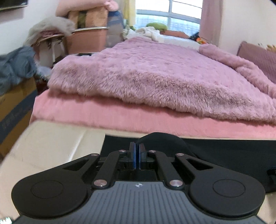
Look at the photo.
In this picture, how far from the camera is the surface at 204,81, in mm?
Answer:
Roughly 369 millimeters.
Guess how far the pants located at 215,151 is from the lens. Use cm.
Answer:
Roughly 27.8 centimeters.
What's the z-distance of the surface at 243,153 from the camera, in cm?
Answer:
Roughly 26.9 centimeters.
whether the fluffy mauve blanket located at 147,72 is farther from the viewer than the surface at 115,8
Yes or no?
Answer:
No.
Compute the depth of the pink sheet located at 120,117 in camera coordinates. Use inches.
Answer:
Roughly 14.1 inches.
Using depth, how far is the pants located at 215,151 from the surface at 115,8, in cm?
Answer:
Roughly 201.2 centimeters.
